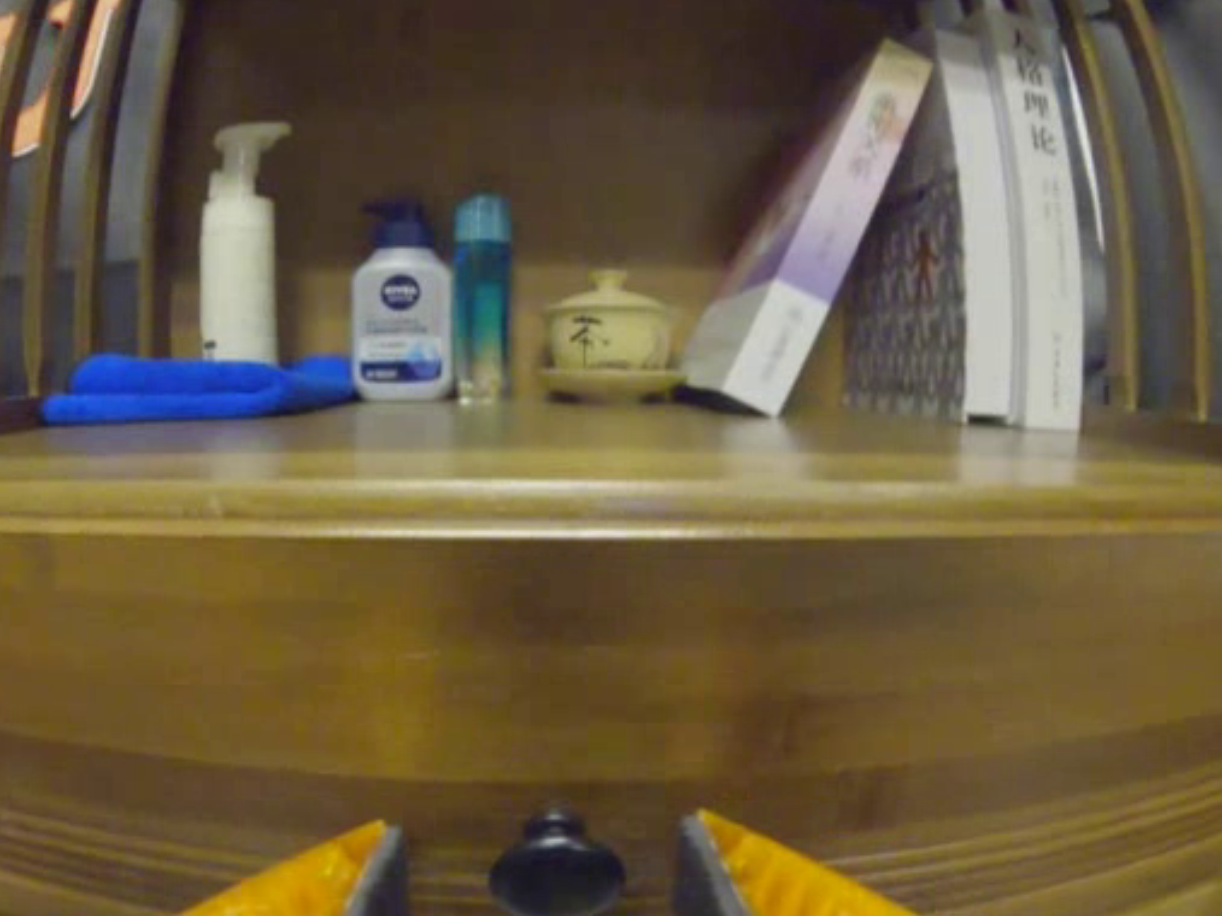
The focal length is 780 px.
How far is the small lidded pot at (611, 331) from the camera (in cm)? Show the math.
True size ≈ 7.1 cm
Edge pixels: (545, 335), (671, 335)
Apparent size = 671 - 545 = 126 px
Distance = focal length * true size / apparent size = 780 * 7.1 / 126 = 44.0 cm
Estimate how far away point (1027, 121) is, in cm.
28.6
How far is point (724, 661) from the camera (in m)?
0.14
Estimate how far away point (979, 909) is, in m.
0.16
